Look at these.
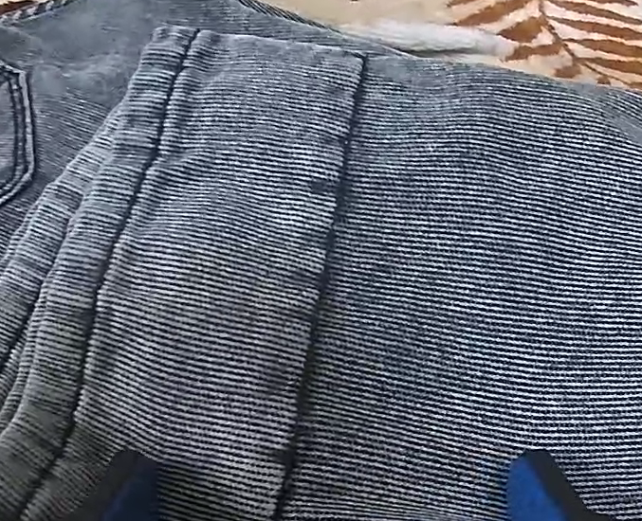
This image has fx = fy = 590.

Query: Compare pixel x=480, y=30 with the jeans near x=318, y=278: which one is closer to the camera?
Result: the jeans near x=318, y=278
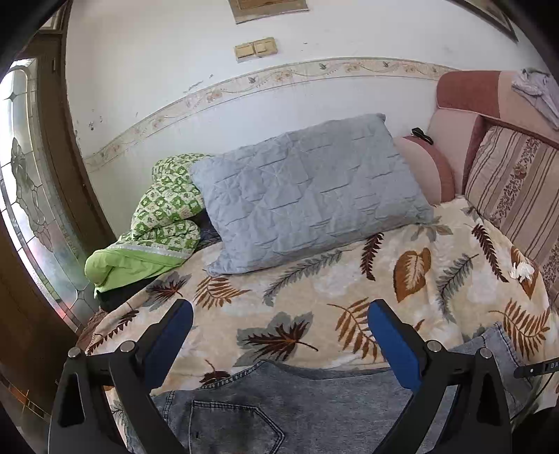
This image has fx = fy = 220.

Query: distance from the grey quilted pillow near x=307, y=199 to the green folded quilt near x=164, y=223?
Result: 44.9 centimeters
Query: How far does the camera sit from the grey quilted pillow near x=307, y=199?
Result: 54.0 centimeters
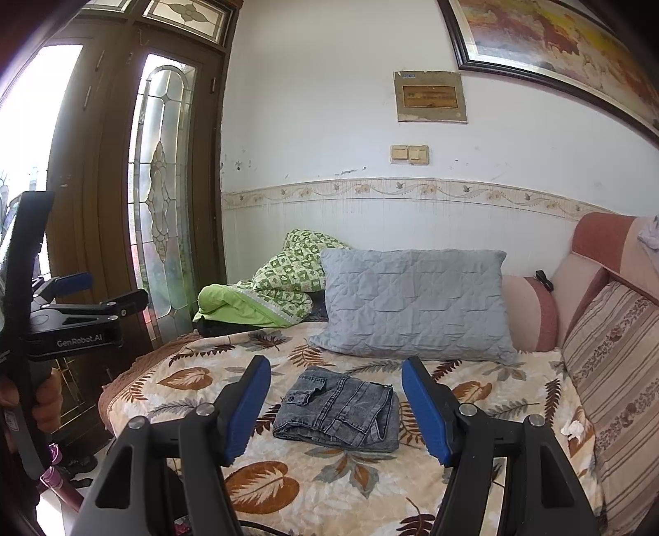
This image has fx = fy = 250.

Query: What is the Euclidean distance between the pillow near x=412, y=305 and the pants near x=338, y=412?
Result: 42.1 centimeters
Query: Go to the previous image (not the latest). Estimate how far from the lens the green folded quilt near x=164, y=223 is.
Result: 61.4 centimeters
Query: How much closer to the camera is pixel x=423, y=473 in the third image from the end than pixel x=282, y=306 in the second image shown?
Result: 33.3 centimeters
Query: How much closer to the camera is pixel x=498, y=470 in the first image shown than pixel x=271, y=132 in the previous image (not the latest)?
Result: 72.1 centimeters
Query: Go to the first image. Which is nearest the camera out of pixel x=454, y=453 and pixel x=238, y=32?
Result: pixel x=454, y=453
